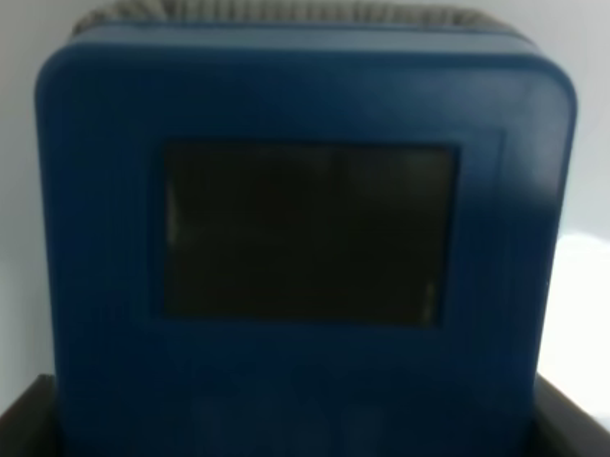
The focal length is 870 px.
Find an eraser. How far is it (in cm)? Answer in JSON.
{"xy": [299, 325], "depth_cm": 10.4}
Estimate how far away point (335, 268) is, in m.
0.10
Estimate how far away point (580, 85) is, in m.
0.14
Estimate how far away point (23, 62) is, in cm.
14.3
